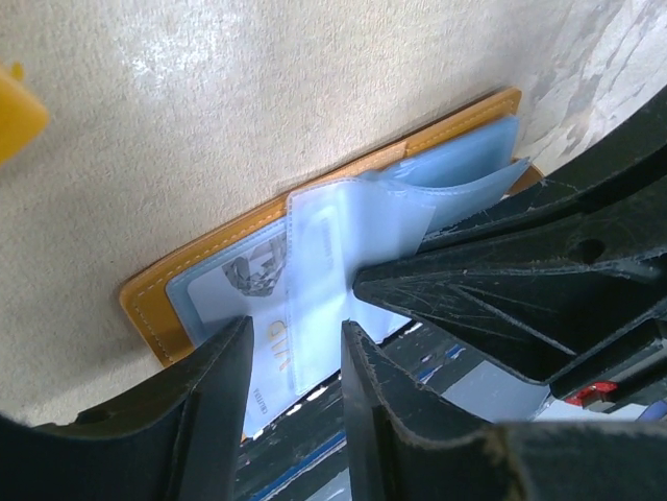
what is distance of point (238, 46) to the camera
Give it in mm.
101
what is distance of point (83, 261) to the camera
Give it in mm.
107
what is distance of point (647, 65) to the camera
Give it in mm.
252
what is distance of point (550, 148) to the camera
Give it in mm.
236
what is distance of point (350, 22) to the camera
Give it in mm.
117
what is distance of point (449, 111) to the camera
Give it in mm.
164
